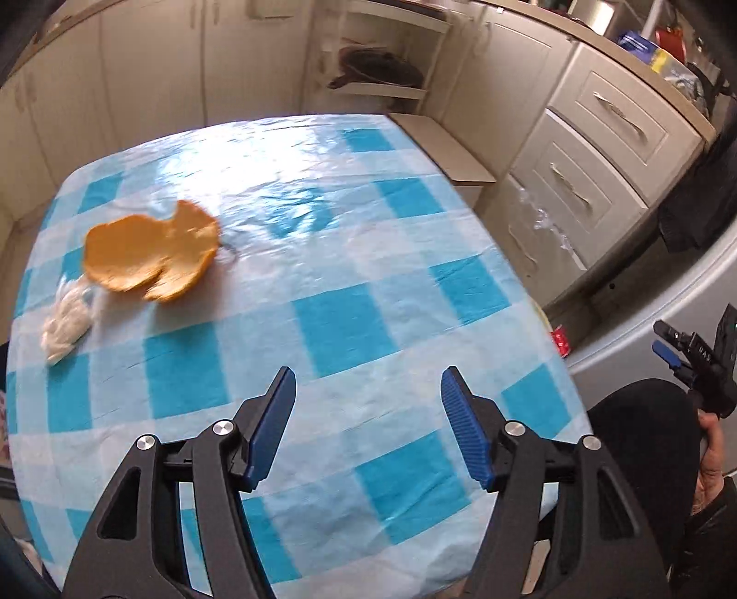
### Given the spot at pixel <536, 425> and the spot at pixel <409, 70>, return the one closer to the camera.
The spot at pixel <536, 425>

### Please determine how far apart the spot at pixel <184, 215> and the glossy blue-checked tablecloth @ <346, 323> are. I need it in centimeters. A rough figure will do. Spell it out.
Fourteen centimetres

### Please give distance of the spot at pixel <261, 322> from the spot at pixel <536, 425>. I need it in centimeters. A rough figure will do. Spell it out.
Twenty-one centimetres

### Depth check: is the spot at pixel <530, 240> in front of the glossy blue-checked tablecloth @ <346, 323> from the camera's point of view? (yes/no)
No

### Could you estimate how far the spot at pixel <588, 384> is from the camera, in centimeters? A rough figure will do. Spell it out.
Forty-one centimetres

